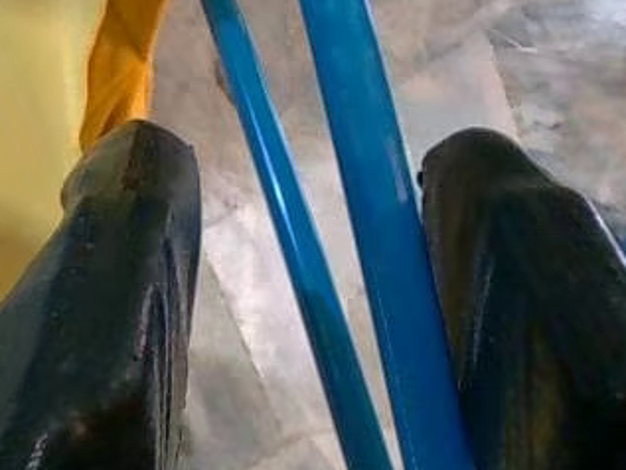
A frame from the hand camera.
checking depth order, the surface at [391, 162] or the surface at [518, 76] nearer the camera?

surface at [391, 162]

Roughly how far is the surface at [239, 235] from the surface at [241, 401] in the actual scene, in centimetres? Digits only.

20.5

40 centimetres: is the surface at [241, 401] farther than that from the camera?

yes

